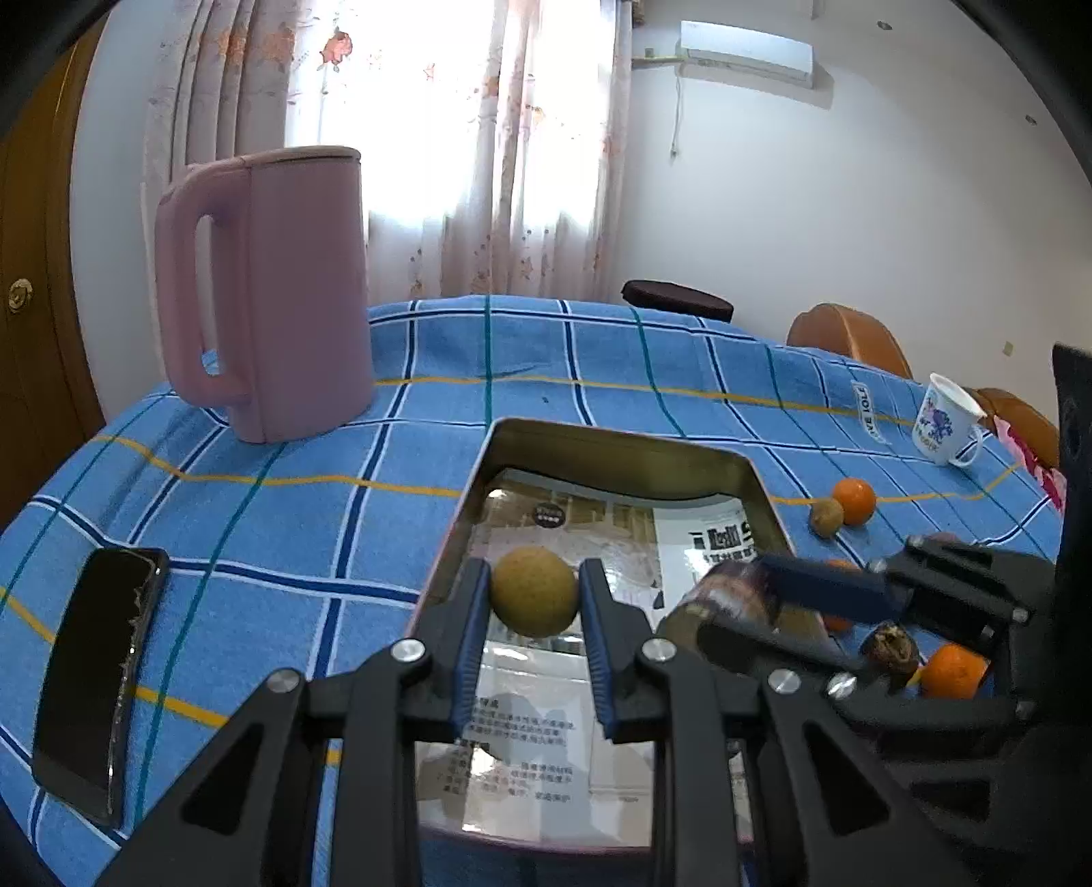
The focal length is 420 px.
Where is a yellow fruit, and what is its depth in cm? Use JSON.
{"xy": [532, 589], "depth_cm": 10.9}
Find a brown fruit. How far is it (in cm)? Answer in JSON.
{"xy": [828, 516], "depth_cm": 22.6}
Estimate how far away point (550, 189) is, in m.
1.572
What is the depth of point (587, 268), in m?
2.054
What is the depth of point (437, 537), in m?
0.208
